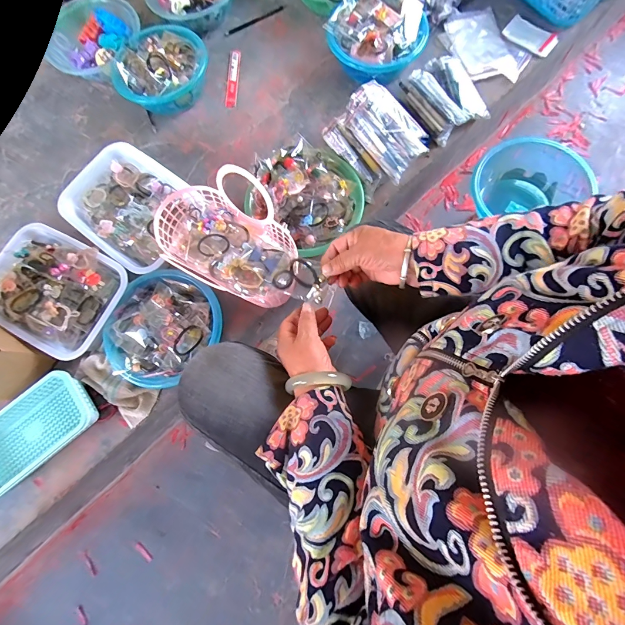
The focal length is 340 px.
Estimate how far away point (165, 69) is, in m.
0.77
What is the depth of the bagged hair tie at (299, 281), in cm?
45.4
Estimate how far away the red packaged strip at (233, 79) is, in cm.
86.0
